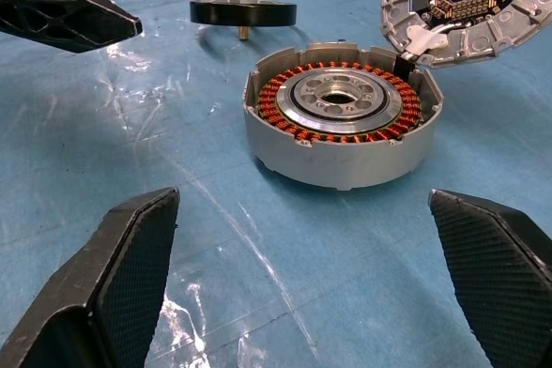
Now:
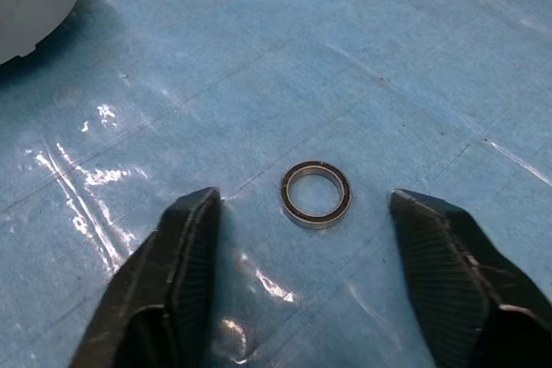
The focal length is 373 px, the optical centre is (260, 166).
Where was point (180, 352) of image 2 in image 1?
on the gripper
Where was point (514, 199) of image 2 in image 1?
out of view
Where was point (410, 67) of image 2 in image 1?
out of view
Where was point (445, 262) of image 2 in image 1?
on the gripper
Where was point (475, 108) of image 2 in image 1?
out of view
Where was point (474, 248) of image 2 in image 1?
on the gripper
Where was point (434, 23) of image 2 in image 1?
out of view
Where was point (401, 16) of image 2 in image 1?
out of view
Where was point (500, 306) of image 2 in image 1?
on the gripper
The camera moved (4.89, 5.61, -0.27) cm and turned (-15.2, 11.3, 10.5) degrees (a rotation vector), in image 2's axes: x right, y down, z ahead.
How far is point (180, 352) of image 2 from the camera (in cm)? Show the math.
Match in image 1: it moves with the camera, so can't triangulate
Depth by eye ≈ 6.6 cm
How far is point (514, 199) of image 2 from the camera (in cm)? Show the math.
Match in image 1: out of view, so can't triangulate
Depth by eye ≈ 10.7 cm
